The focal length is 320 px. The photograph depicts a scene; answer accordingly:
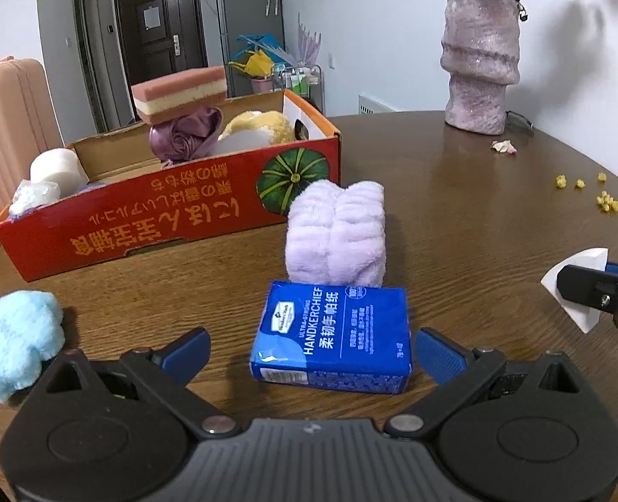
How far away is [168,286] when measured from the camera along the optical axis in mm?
218

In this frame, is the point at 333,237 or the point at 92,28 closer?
the point at 333,237

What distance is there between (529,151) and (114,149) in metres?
0.618

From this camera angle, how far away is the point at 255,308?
19.9 centimetres

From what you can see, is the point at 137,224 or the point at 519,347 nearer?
the point at 519,347

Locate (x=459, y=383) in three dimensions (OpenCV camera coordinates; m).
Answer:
(0.040, 0.036, 0.074)

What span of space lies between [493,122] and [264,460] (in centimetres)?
54.7

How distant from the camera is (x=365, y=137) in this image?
0.428 metres

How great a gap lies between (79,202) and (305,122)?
232 millimetres

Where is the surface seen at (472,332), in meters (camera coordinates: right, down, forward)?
(0.098, 0.049, 0.171)

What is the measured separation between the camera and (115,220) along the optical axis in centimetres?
22.2

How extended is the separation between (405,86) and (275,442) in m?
1.179

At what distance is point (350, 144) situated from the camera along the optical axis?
40.9 centimetres

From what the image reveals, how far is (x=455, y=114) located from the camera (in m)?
0.457

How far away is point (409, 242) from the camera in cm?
24.1

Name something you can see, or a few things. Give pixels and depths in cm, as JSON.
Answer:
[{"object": "red box", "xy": [165, 226], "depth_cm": 24.0}, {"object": "worktop", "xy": [466, 222], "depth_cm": 25.7}, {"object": "lilac towel", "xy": [337, 233], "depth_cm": 17.4}]

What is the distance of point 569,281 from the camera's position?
0.127 metres

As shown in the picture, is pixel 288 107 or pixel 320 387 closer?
pixel 320 387
